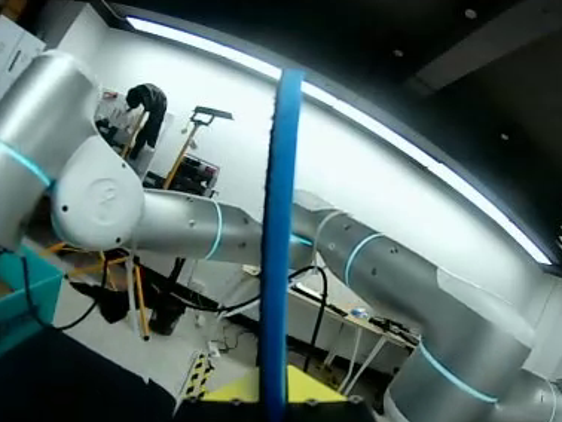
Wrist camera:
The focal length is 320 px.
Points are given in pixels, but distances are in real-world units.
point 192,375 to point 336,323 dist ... 1.8m
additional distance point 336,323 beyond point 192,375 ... 1.3m
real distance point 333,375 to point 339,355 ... 0.4m
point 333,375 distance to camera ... 2.9m
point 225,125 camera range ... 3.1m
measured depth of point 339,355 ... 3.3m
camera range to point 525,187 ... 3.1m
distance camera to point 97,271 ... 2.5m
